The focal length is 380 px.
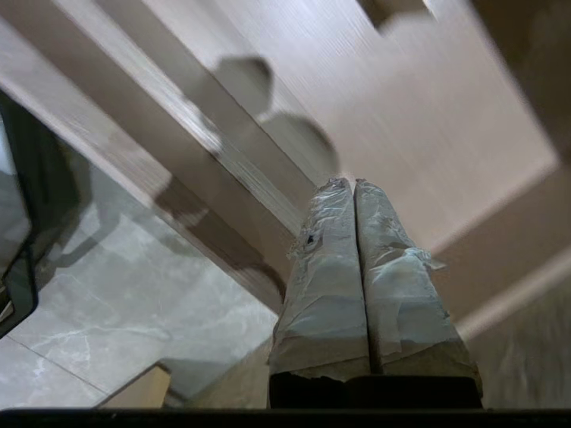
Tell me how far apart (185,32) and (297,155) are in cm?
16.1

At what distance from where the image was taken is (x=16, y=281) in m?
0.542

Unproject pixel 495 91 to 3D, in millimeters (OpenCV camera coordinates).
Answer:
(224, -131, 395)

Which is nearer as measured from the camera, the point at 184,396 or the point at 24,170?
the point at 24,170

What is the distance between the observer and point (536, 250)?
35.9 centimetres

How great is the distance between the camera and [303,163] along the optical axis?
0.428 m

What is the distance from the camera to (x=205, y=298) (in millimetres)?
820

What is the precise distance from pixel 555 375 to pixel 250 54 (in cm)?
46.7

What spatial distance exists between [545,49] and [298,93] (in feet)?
0.852

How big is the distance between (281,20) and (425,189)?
0.783ft

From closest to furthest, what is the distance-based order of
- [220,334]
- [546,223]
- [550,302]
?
1. [546,223]
2. [550,302]
3. [220,334]

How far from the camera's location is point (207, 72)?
0.389m

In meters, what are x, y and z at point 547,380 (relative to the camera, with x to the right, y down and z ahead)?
(0.286, 0.182, 0.397)

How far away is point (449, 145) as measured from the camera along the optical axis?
16.52 inches

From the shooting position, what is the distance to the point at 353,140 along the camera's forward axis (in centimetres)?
41.8

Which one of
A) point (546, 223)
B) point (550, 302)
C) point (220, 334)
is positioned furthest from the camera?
point (220, 334)

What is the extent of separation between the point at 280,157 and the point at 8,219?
0.327 meters

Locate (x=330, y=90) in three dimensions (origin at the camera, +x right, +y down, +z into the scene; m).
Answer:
(0.046, -0.128, 0.397)

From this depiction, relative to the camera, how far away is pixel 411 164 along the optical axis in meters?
0.428

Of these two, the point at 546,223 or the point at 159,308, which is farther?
the point at 159,308

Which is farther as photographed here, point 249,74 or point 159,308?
point 159,308

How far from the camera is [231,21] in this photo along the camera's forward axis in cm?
37.1

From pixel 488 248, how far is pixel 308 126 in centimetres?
23.7
